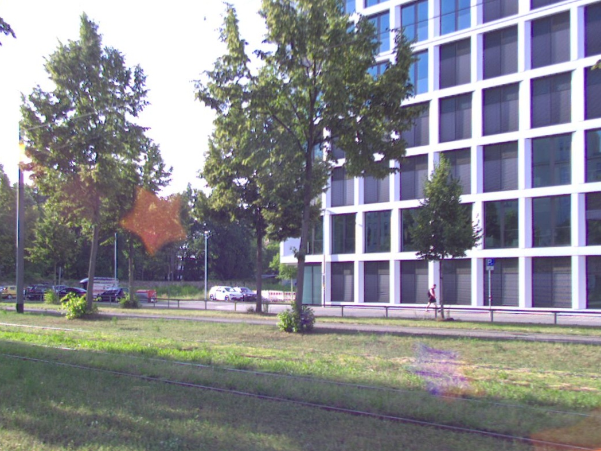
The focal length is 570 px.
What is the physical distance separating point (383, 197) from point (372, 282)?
5.79 metres

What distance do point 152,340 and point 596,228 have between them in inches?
1116

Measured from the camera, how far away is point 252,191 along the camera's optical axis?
28644 millimetres

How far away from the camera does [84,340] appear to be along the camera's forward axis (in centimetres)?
1444

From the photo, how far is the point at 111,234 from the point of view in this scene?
122ft

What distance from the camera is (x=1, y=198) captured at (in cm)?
4750

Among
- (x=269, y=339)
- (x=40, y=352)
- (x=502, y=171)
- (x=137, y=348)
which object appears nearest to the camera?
(x=40, y=352)

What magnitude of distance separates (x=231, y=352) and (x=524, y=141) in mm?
29336

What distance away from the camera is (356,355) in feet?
38.4

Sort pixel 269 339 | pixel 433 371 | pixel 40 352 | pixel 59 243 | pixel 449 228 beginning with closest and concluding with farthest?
pixel 433 371 → pixel 40 352 → pixel 269 339 → pixel 449 228 → pixel 59 243

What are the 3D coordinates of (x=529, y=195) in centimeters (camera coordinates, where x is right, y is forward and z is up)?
(1311, 3576, 160)

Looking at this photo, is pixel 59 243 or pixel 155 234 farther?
pixel 59 243

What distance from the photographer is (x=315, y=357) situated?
10.9 m

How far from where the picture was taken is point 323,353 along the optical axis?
38.0ft

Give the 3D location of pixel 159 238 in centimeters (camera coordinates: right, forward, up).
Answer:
(-900, 3575, -76)

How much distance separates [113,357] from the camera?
10348mm

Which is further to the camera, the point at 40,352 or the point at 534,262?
the point at 534,262

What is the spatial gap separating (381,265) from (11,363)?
3301cm

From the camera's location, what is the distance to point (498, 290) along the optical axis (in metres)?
36.4

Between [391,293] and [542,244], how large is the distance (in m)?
9.59

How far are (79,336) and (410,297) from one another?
2763 cm

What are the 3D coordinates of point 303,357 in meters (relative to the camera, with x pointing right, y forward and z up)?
(0.04, 11.25, -2.53)

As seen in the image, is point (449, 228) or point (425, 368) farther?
point (449, 228)
